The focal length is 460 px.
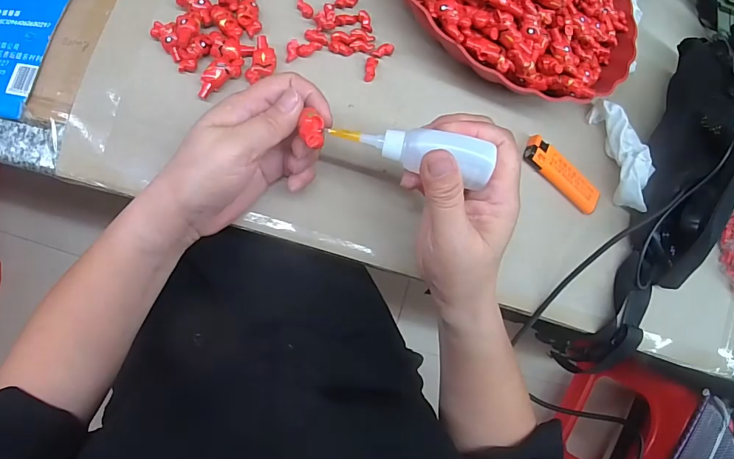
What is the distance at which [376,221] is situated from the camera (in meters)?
0.326

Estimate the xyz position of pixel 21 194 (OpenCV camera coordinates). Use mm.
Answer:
(-851, -112, 892)

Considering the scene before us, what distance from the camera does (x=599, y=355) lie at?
0.386 m

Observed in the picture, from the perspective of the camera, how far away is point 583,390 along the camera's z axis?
41.70 inches

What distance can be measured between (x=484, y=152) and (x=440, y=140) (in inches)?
0.99

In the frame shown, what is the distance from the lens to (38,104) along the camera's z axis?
26.9 cm

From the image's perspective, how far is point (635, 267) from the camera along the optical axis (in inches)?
13.76

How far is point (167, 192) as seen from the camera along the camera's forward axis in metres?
0.239

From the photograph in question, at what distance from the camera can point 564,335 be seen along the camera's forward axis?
42.0 cm

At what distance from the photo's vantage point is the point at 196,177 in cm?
23.3

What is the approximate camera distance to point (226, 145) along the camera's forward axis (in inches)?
9.24

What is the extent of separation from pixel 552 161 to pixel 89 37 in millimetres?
374

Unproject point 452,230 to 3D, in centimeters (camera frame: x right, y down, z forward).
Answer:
(4.6, 0.0, 24.2)

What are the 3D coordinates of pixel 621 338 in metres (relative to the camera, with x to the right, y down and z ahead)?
(0.240, 0.091, 0.363)
